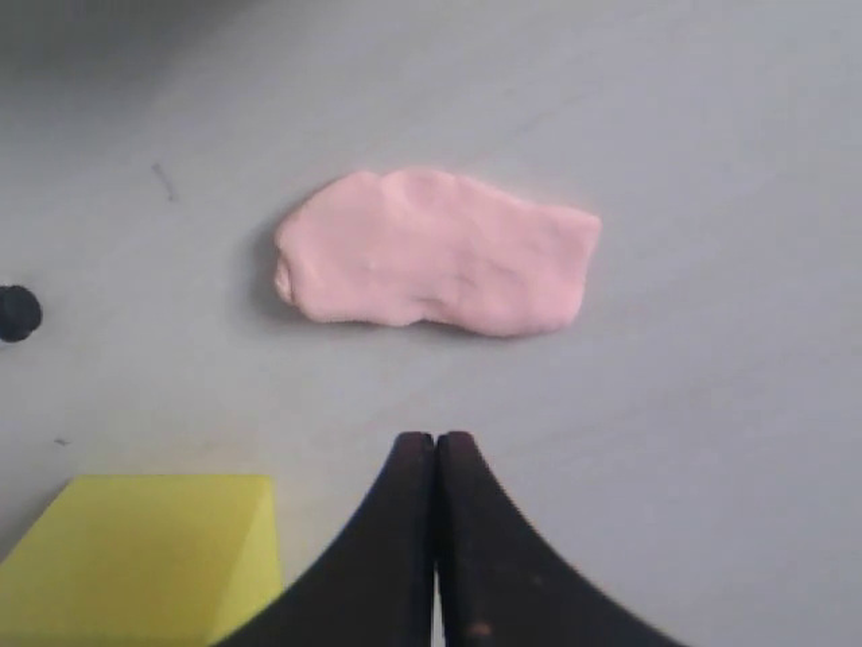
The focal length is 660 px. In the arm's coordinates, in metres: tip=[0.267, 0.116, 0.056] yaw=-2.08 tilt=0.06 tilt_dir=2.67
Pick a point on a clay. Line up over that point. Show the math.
Clay: at (439, 267)
Spot straight below the gripper: (431, 327)
Error right in the picture ≈ 0.001 m
Error up in the picture ≈ 0.018 m
Picture right, in the arm's axes = (cos(yaw), sin(yaw)) = (cos(-2.08), sin(-2.08)) = (-0.487, -0.873)
Picture up, in the arm's axes = (-sin(yaw), cos(yaw)) = (0.873, -0.487)
Move = error right × picture right + error up × picture up = 0.001 × (-0.487, -0.873) + 0.018 × (0.873, -0.487) = (0.015, -0.010) m
Target = tip + move = (0.267, 0.116) + (0.015, -0.010) = (0.282, 0.106) m
Length of the move = √(0.015² + (-0.010)²) = 0.018 m
Lined up before the move (within 0.02 m)? 0.018 < 0.02, so yes
